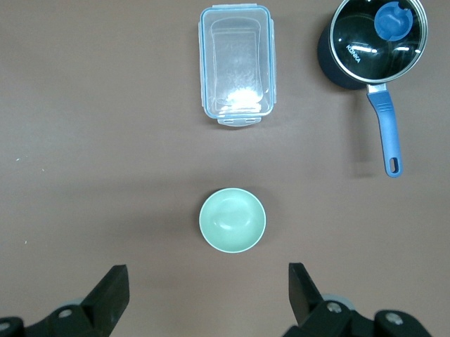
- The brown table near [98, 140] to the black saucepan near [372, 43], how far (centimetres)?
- 56.7 centimetres
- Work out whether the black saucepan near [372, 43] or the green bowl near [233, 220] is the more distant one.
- The green bowl
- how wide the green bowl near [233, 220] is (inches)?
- 5.4 inches
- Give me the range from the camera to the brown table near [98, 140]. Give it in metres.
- 0.585 metres
